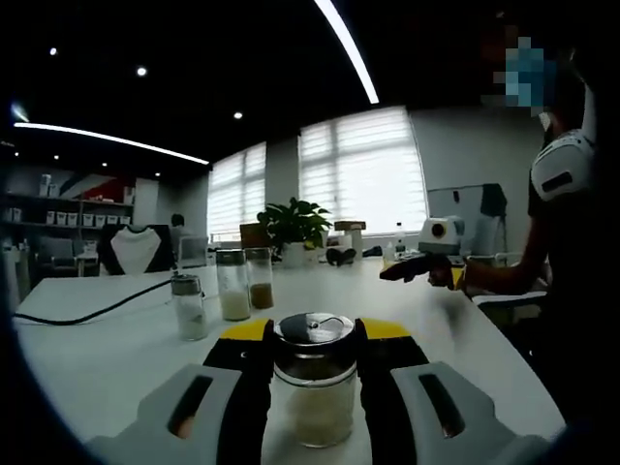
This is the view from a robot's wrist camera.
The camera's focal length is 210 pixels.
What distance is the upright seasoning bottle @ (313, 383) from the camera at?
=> 8.0 centimetres
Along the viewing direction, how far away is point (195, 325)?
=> 21.8 centimetres
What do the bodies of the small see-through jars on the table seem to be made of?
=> Clear glass or plastic
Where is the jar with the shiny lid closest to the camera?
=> It is between the two jaws of the gripper.
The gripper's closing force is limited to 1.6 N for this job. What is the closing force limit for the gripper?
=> 1.6 N
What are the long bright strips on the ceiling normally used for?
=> Lighting the room
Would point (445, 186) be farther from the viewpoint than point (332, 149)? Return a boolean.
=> false
